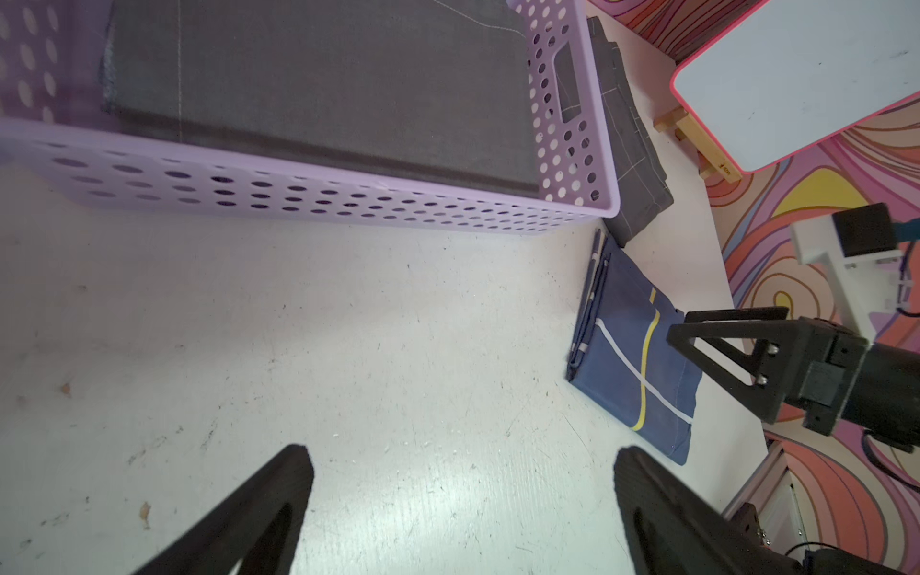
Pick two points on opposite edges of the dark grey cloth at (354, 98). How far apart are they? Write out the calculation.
Physical size ≈ 26.9 cm
Edge pixels: (115, 98), (528, 98)
Apparent size = 528 - 115 = 413 px
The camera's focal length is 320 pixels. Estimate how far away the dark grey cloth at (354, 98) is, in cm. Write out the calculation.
Depth = focal length · physical size / apparent size = 320 · 26.9 / 413 = 20.8 cm
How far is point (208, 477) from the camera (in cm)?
16.1
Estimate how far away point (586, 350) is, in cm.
32.1
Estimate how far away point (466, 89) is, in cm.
24.8
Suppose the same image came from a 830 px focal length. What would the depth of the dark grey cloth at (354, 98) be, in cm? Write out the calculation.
Depth = focal length · physical size / apparent size = 830 · 26.9 / 413 = 54.1 cm
